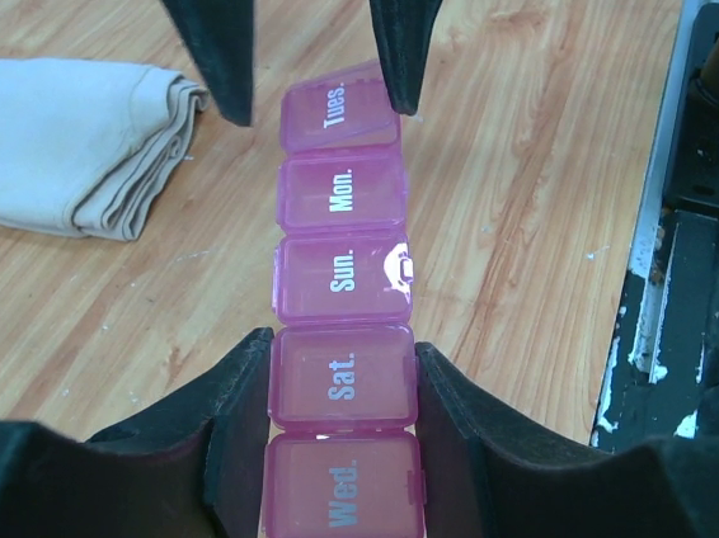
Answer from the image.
Give me the depth of pixel <150, 253>. [inches] Roughly 11.9 in.
How much distance separates the camera from pixel <602, 311>, in inches? 10.0 in.
Which of pixel <53, 296> and pixel <563, 515> is at the front, depth-wise? Pretty sure it's pixel <563, 515>.
What depth does the camera see pixel <120, 187> at, in inches? The depth is 11.7 in.
What is the distance between the camera and pixel <248, 487>, in inches? About 4.1 in from the camera.
